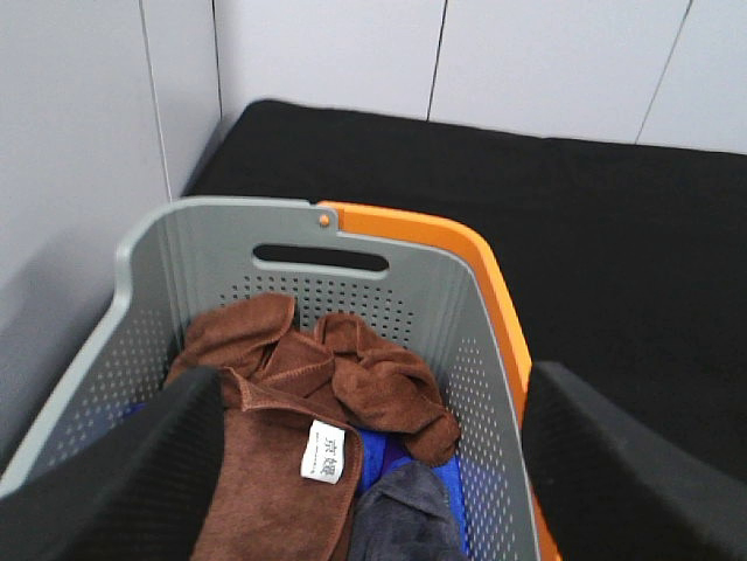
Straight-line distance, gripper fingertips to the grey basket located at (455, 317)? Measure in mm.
360mm
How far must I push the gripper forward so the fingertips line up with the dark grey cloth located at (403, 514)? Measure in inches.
7.8in
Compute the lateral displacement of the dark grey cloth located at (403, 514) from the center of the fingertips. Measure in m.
0.024m right
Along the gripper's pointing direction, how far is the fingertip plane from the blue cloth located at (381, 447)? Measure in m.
0.263m
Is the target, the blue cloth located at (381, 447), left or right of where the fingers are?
right
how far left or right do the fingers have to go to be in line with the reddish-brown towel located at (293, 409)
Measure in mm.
45mm left
